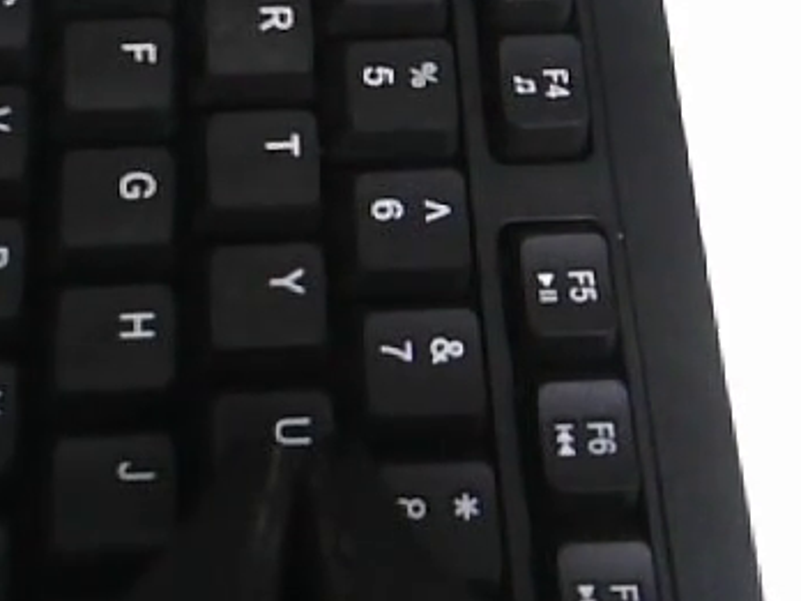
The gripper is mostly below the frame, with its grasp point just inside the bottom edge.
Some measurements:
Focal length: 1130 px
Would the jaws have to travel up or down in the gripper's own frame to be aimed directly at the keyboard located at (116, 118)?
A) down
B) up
B) up
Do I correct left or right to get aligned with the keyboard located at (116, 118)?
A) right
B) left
B) left
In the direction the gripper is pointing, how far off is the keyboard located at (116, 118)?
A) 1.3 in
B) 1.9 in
B) 1.9 in
